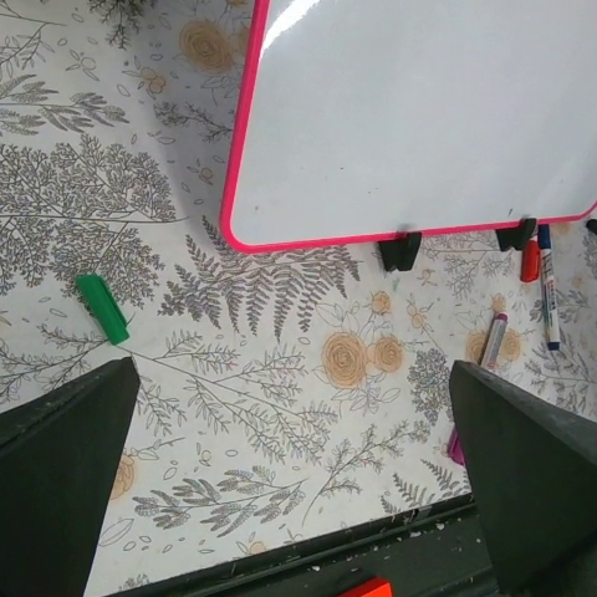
(1) Turning the photo upside down by flipping it top to bottom, on which side would the large glossy white pink-framed whiteboard @ column 444, row 115 appear, right or left?
Solution: Right.
(2) If I pad the canvas so the large glossy white pink-framed whiteboard @ column 444, row 115 ends up centred, which side needs no padding, right or left?
Solution: Left.
